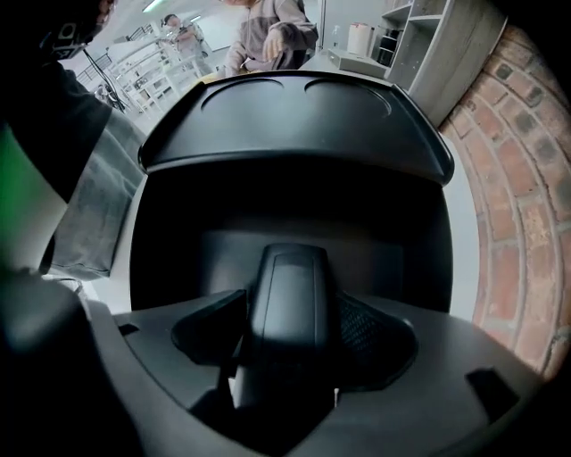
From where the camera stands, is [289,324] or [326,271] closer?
[289,324]

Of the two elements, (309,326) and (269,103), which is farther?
(269,103)

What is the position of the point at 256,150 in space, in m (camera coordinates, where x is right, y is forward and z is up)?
(-0.019, 0.074, 0.046)

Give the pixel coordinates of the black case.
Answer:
(177, 233)

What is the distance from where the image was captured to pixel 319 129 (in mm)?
78

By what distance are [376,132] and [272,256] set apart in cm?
11.7

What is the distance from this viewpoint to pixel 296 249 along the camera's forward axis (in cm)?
9.3

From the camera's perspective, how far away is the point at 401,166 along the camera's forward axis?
0.225ft

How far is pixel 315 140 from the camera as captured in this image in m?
0.07

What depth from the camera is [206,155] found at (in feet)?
0.25

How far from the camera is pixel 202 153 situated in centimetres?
7.6

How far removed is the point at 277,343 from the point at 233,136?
0.430ft

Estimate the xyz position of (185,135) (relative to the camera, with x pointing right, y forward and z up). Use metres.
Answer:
(-0.086, 0.084, 0.077)

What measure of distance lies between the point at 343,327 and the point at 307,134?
123mm

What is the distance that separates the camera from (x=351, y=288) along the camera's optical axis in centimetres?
11.3

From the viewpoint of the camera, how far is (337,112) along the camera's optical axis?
0.273ft

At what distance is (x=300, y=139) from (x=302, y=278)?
3.40 inches

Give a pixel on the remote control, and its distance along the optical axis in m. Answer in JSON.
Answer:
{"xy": [287, 289], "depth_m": 0.077}
